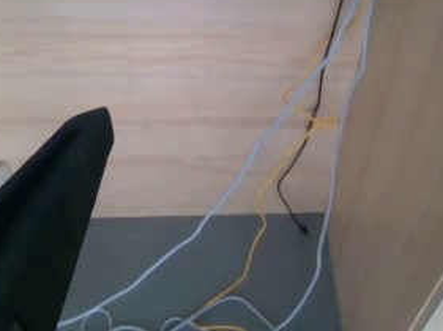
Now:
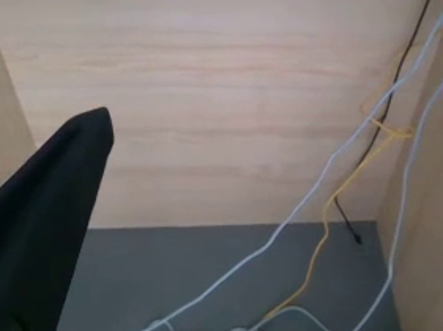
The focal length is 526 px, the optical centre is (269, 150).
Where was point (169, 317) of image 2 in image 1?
[102, 304]
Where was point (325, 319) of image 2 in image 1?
[263, 308]
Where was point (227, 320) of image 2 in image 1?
[166, 309]
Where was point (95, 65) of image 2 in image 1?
[20, 54]
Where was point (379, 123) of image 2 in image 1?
[306, 113]
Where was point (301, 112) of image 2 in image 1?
[233, 102]
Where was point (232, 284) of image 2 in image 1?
[174, 273]
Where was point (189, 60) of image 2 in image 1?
[113, 49]
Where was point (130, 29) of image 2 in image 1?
[49, 17]
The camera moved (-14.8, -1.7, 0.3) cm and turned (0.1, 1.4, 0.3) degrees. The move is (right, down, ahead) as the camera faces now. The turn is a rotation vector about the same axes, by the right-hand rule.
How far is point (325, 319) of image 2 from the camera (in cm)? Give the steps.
Match in image 1: (263, 308)
Lens distortion: small
Without the rotation = (263, 308) rotated by (-0.1, -1.4, -0.3) degrees = (251, 309)
Disparity in x = 251 − 325 = -74 px
Pixels from centre = 251 − 269 = -18 px
Depth = (focal length × move right − pixels from centre × move ahead) / disparity = (526 × (-14.8) − (-18) × 0.3) / (-74) = (-7784.8 − (-5.4)) / (-74) = -7779.4 / (-74) = 105.1 cm
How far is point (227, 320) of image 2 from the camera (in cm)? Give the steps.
Match in image 1: (166, 309)
Lens distortion: small
Without the rotation = (166, 309) rotated by (-0.1, -1.4, -0.3) degrees = (153, 311)
Disparity in x = 153 − 227 = -74 px
Pixels from centre = 153 − 269 = -116 px
Depth = (focal length × move right − pixels from centre × move ahead) / disparity = (526 × (-14.8) − (-116) × 0.3) / (-74) = (-7784.8 − (-34.8)) / (-74) = -7750 / (-74) = 104.7 cm
